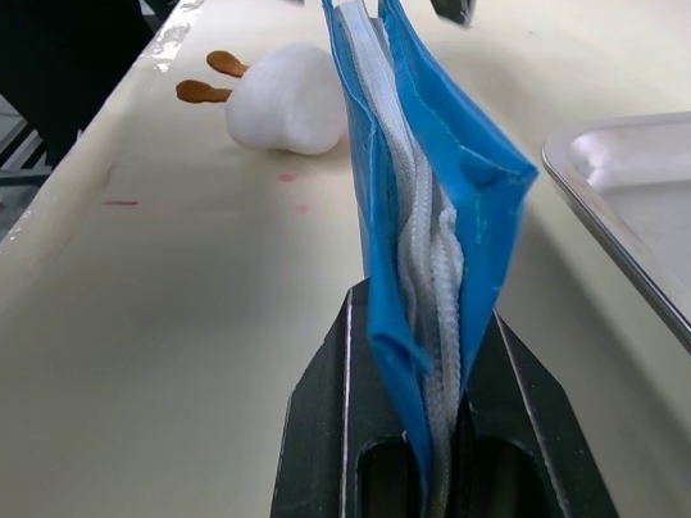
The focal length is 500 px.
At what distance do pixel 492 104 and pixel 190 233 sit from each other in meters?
0.208

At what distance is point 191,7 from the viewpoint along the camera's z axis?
2.043 ft

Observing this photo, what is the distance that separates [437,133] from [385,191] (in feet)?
0.043

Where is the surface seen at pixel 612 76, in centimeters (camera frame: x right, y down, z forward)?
(19.7, -13.5, 36.2)

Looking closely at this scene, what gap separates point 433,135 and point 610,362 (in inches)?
4.59

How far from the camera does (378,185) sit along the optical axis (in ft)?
0.291

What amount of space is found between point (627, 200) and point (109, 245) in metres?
0.239

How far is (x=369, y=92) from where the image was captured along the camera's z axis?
0.378 ft

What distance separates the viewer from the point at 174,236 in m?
0.225

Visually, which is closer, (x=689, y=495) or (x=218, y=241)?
(x=689, y=495)

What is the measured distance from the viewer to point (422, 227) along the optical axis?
2.99 inches

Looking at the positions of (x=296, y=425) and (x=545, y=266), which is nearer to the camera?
(x=296, y=425)

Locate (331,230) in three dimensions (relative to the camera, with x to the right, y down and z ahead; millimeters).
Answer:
(-6, -13, 222)

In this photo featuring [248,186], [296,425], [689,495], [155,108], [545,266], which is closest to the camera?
[296,425]

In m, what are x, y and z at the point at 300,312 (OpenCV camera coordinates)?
(-0.016, 0.019, 0.183)

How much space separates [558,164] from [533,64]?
18.8 centimetres

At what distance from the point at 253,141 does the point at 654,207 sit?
200mm

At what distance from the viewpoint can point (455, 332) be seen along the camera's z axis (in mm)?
66

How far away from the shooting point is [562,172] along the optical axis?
225 millimetres

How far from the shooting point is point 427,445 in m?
0.061

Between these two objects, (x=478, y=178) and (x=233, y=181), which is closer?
(x=478, y=178)

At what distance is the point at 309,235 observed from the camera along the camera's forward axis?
0.220 m

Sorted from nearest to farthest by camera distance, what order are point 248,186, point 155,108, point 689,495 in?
point 689,495, point 248,186, point 155,108
